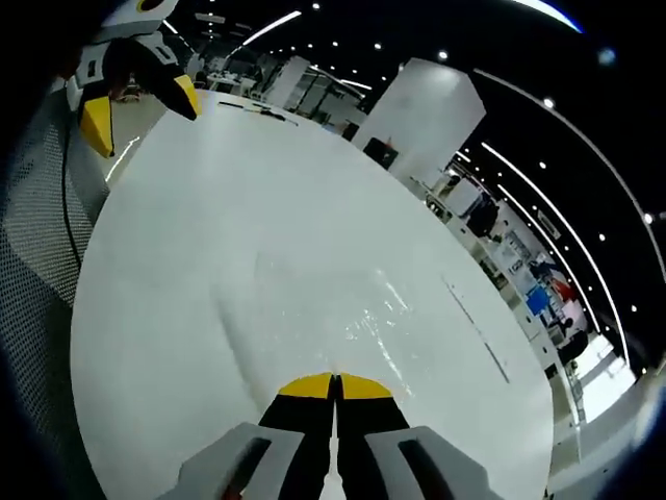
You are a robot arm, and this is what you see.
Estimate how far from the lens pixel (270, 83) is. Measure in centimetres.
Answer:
394 cm or so.
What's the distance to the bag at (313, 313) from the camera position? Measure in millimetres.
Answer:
Roughly 206 mm from the viewpoint.
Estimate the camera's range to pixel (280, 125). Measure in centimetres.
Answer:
It's about 77 cm away.
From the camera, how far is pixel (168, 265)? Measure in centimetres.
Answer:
15 cm or so.
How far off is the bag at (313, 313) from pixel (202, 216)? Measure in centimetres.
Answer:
Close to 16 cm.
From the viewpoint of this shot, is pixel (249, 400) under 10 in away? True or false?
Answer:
true
